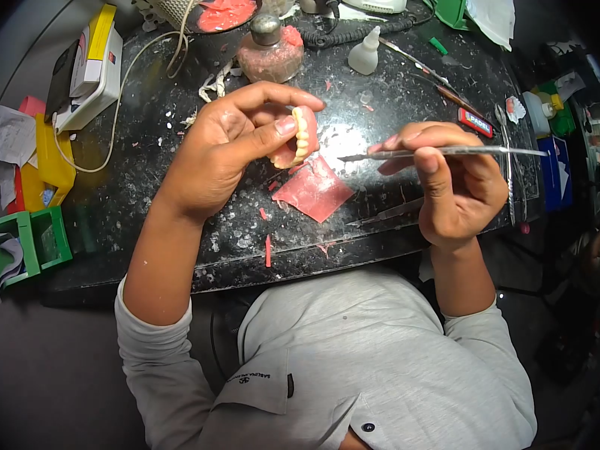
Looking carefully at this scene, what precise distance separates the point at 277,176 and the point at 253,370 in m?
0.24

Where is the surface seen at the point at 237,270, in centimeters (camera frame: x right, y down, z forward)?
(-7.6, 5.6, 27.3)

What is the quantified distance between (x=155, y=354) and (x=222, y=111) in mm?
293

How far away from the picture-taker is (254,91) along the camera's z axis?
0.507ft

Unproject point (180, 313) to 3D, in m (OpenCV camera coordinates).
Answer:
(-0.143, 0.105, 0.236)

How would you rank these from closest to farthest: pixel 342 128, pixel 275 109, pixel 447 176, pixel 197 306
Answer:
pixel 447 176 → pixel 275 109 → pixel 342 128 → pixel 197 306

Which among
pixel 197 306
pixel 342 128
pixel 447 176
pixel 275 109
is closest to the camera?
pixel 447 176

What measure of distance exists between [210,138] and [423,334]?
0.31m

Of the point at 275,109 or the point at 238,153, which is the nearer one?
the point at 238,153

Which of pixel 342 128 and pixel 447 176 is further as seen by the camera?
pixel 342 128

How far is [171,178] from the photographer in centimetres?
15.8

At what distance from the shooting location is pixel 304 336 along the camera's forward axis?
0.29 metres

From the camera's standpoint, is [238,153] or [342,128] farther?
[342,128]

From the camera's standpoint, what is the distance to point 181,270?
21.5 centimetres

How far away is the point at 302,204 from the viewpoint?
0.26 metres

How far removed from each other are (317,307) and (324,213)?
0.435 ft

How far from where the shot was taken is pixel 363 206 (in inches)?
10.32

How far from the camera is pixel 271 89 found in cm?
15.6

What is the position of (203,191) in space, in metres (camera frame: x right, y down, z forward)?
(-0.068, -0.025, 0.154)

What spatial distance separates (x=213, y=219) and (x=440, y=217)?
23.7cm

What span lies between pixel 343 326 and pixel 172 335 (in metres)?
0.22

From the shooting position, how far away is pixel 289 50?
0.20m

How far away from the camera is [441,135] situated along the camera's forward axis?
115 mm
